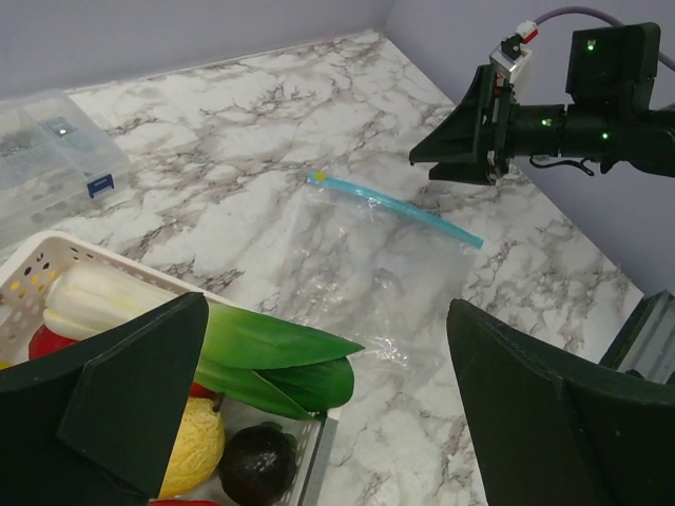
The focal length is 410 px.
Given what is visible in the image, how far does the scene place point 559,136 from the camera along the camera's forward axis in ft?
1.282

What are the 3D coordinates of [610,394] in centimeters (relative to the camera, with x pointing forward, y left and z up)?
(6.5, -4.3, -2.2)

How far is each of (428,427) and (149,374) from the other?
41.2 cm

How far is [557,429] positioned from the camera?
2.87 inches

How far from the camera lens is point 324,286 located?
1.654 ft

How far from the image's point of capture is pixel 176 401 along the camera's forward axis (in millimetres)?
124

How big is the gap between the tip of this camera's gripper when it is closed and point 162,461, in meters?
0.067

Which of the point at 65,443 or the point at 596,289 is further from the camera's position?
the point at 596,289

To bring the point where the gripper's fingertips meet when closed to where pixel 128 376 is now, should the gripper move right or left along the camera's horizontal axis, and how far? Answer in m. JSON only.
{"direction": "left", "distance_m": 0.043}

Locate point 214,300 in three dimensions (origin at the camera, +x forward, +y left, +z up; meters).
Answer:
(0.363, 0.111, -0.038)

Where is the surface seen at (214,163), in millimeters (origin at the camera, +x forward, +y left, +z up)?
(544, 166, 124)

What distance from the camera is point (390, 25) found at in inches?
34.00

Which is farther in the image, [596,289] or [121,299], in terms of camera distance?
[596,289]

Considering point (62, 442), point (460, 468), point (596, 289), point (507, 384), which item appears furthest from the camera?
point (596, 289)

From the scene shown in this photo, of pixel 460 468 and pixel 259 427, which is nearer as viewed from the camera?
pixel 259 427

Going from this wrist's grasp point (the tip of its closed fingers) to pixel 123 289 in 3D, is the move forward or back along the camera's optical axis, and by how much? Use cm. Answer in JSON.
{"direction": "forward", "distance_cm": 15.0}

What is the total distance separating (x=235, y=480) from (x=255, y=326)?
127 millimetres

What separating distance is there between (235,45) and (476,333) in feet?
2.231

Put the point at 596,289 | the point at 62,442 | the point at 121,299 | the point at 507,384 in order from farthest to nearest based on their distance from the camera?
the point at 596,289 → the point at 121,299 → the point at 507,384 → the point at 62,442

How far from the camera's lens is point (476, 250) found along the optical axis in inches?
24.37

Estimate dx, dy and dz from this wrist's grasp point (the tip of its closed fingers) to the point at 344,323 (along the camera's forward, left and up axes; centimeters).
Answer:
(33.9, -1.1, -5.8)

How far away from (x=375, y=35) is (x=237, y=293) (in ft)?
2.125

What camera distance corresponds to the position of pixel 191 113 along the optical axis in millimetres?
575

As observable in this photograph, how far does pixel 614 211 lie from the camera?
2.312ft

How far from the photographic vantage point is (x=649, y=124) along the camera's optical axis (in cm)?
35.6

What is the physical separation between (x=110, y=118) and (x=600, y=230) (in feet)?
2.629

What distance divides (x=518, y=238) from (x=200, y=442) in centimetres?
55.5
